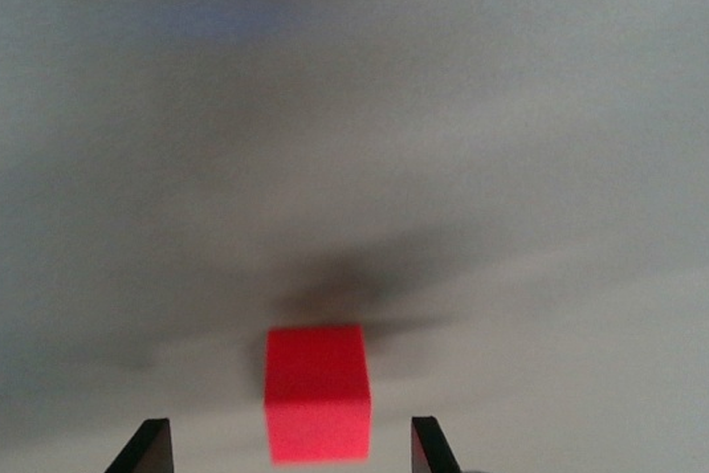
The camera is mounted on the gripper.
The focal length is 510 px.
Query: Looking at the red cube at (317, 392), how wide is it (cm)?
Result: 3.4
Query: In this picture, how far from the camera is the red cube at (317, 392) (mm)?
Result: 165
